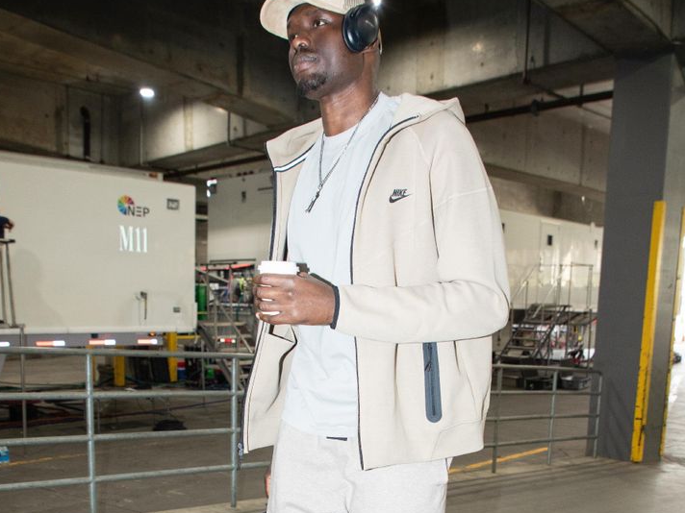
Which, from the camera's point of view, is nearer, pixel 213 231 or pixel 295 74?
pixel 295 74

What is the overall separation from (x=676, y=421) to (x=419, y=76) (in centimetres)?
709

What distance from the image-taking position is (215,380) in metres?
11.6

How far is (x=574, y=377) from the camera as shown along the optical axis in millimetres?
13275

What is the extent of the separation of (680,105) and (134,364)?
9.56 m

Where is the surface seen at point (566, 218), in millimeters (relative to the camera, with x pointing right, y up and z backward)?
(8434, 1433, -22034)

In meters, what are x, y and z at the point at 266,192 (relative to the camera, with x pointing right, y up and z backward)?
(-1.34, 1.12, -10.28)

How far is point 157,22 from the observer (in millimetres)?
7740

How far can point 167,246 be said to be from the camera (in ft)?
27.7

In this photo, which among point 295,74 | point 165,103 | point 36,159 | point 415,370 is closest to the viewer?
point 415,370

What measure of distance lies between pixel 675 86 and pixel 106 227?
702cm

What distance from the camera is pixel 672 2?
6056mm

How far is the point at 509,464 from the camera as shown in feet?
21.1

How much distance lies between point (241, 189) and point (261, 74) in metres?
2.43

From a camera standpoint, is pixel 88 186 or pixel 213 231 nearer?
pixel 88 186

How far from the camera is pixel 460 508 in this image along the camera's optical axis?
14.7ft

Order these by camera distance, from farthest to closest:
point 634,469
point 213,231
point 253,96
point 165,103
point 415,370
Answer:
point 165,103 → point 213,231 → point 253,96 → point 634,469 → point 415,370

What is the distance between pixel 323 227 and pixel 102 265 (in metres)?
7.02

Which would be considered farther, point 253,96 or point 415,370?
point 253,96

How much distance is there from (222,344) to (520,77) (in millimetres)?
5974

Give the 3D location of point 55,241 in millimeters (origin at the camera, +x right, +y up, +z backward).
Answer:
(-3557, 185, -7293)

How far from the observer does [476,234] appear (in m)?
1.18

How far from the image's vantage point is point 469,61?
25.4 ft
